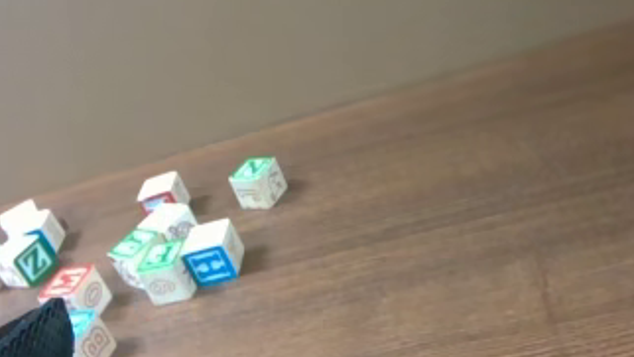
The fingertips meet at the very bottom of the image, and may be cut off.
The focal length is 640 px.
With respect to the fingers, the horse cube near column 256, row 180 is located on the left.
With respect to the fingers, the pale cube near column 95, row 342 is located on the left.
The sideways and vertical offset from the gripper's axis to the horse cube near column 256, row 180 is 9.8 cm left and 18.7 cm down.
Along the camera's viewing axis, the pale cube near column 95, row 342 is 39.4 cm out.
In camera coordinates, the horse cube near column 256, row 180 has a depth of 49.8 cm.
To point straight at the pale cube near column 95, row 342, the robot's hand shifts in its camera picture down.
